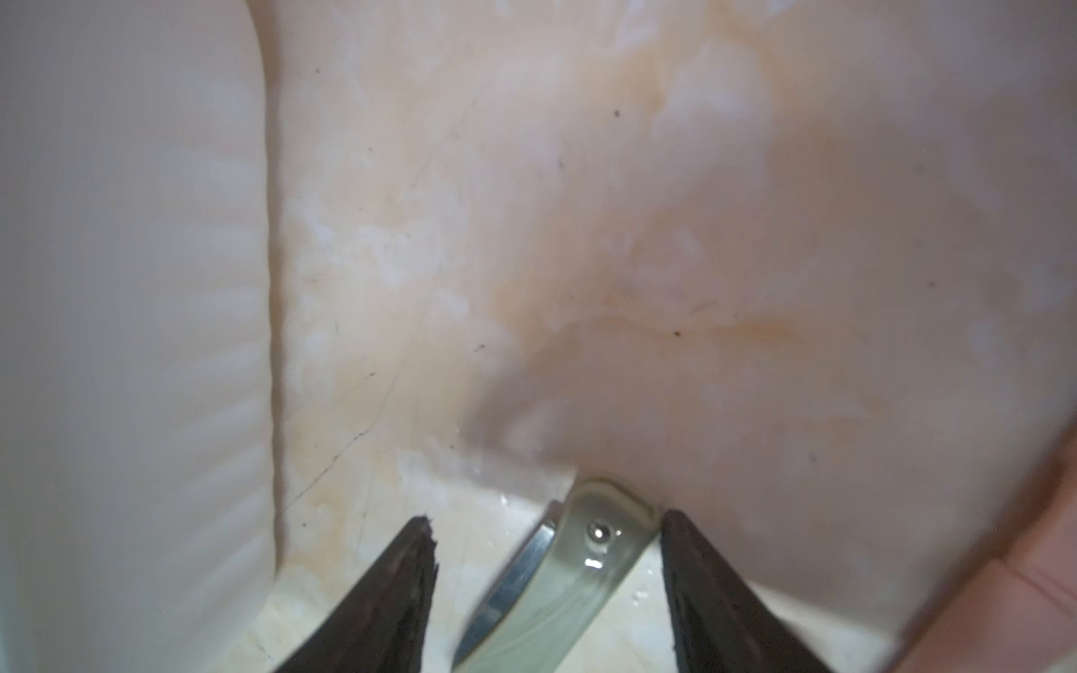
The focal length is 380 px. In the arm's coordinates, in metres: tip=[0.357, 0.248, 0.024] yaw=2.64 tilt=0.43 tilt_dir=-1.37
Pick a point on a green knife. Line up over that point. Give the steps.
Green knife: pixel (606, 542)
Spot straight below the gripper: (548, 530)
Error right in the picture ≈ 0.016 m
Error up in the picture ≈ 0.001 m
Picture right, in the arm's axes = (cos(yaw), sin(yaw)) = (cos(2.64), sin(2.64)) = (-0.877, 0.481)
Picture up, in the arm's axes = (-sin(yaw), cos(yaw)) = (-0.481, -0.877)
Move = error right · picture right + error up · picture up = 0.016 · (-0.877, 0.481) + 0.001 · (-0.481, -0.877) = (-0.015, 0.007) m
Target = tip + move = (0.357, 0.248) + (-0.015, 0.007) = (0.342, 0.255) m
Distance to move = √((-0.015)² + 0.007²) = 0.017 m
Lined up before moving (within 0.02 m)? 0.017 < 0.02, so yes
